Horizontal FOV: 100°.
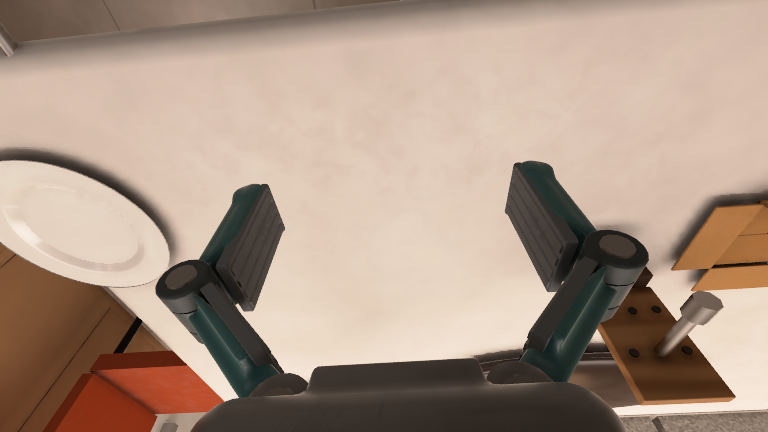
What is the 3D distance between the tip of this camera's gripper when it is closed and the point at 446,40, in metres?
0.252

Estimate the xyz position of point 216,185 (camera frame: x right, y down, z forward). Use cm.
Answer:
(-22.0, -4.0, 42.6)

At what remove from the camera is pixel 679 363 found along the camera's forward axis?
43.7cm

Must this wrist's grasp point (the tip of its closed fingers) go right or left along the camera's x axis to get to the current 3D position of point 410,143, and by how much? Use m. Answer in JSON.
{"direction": "right", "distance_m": 0.029}

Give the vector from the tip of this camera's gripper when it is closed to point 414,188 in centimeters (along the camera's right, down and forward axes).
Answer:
(3.8, -2.8, 29.6)

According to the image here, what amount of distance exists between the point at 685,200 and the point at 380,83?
44.8cm

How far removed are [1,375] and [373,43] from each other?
1996 mm

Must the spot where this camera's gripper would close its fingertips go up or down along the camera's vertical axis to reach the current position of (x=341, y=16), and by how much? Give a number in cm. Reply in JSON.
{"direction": "up", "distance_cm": 18.5}

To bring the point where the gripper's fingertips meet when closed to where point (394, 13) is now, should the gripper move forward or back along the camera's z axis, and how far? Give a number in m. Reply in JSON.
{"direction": "forward", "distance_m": 0.176}

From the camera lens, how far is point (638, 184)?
430 mm

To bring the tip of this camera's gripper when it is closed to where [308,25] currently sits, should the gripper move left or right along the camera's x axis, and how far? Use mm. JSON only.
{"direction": "left", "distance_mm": 76}

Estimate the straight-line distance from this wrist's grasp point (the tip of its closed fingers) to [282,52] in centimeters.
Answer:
26.5

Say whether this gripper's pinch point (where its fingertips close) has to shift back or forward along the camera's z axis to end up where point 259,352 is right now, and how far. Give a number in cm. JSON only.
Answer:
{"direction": "back", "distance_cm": 6.0}

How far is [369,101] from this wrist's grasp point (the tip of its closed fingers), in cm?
25.0

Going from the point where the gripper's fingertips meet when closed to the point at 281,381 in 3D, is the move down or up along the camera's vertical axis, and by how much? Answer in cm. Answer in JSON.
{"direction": "down", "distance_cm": 4.3}

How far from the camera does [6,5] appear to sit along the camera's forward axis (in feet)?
3.095

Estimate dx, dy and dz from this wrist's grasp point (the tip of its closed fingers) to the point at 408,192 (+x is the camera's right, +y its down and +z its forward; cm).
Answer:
(3.0, -2.3, 30.0)

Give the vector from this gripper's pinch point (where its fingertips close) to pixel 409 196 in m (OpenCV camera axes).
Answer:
(0.032, -0.018, 0.304)

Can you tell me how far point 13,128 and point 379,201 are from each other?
43.3 centimetres

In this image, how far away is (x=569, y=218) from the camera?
0.098 m
